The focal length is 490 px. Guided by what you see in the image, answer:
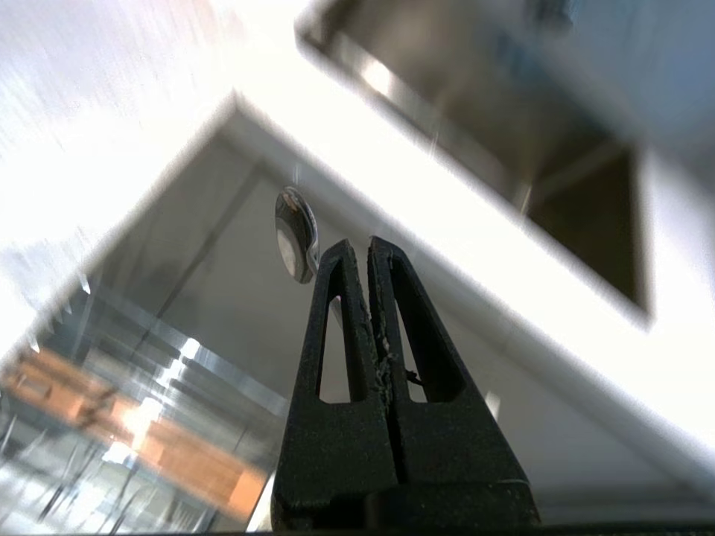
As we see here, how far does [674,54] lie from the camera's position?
0.807 meters

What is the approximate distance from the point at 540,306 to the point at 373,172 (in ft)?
0.705

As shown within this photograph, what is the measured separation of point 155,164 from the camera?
329mm

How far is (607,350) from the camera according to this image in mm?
523

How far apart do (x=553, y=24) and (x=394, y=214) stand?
1.897 feet

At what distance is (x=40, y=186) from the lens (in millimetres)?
280

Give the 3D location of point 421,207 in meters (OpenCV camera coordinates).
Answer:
(0.059, -0.058, 0.469)

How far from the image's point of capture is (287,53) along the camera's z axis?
1.554ft

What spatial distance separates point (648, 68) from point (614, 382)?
59.0 centimetres

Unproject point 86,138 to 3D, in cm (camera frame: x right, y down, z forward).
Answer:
(-18.0, -8.6, 31.1)

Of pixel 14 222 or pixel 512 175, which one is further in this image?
pixel 512 175

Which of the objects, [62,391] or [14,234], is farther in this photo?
[62,391]

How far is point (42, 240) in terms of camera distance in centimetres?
26.6

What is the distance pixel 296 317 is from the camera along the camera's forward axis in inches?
23.68

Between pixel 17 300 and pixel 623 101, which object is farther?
pixel 623 101

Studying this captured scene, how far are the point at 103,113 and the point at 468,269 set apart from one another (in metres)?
0.331

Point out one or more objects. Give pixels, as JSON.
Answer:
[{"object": "spoon bowl", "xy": [295, 234]}]

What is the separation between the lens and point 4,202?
0.265 m
